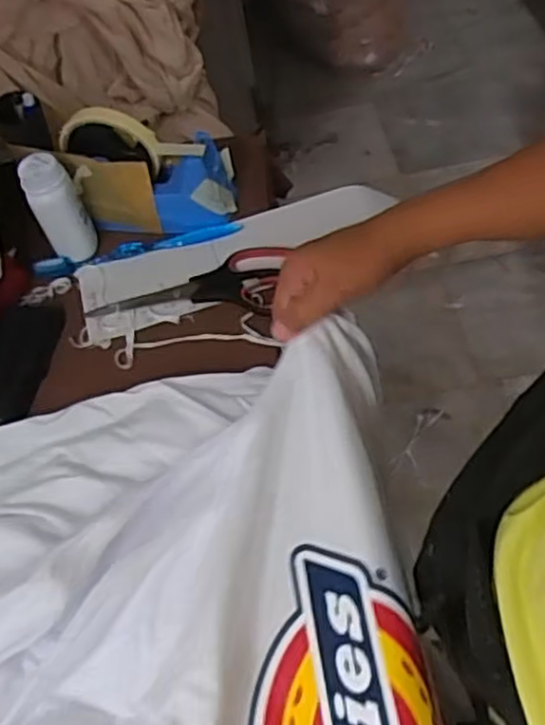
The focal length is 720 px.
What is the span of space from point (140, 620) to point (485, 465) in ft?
0.732

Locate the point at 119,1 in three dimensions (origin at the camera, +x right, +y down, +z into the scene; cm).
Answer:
(-15.2, -35.8, 67.7)

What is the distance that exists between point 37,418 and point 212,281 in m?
0.174

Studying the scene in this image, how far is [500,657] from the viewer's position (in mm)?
359

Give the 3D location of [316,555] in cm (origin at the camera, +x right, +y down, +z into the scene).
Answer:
(2.6, 11.1, 44.1)

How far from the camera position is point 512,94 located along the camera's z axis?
1762 mm

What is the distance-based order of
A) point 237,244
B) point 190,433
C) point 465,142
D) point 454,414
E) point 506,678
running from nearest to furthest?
point 506,678, point 190,433, point 237,244, point 454,414, point 465,142

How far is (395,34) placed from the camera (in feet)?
5.812

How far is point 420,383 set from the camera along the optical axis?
1.437 meters

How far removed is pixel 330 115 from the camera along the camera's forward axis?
1.768m

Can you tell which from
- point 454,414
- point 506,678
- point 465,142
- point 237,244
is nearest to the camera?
point 506,678

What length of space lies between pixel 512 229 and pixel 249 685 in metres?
0.316

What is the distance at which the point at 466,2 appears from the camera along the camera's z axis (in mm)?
1889

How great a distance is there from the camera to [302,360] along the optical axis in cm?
49.4

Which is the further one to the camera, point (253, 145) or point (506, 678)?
point (253, 145)

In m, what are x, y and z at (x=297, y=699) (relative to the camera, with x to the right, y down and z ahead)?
(0.013, 0.181, 0.419)

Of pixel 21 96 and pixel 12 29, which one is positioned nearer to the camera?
pixel 21 96

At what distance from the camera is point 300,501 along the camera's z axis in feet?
1.486

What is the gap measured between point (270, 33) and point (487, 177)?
147.4 centimetres

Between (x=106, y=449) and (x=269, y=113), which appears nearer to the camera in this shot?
(x=106, y=449)

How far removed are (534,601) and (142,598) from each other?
229 millimetres

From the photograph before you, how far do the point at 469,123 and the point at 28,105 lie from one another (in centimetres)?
141.0

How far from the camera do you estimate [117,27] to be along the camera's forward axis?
694 millimetres
